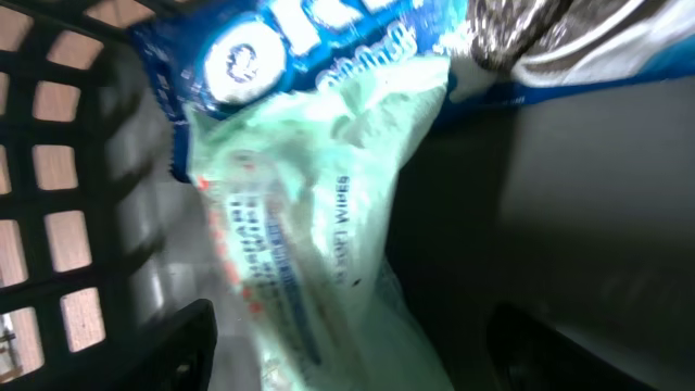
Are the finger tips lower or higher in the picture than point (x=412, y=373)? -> higher
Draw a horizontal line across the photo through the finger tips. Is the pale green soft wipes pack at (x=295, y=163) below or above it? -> above
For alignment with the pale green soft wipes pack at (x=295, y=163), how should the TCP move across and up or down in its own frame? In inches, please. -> 0.5 in left and 1.6 in up
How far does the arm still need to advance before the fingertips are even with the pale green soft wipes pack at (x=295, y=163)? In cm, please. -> 1.0 cm
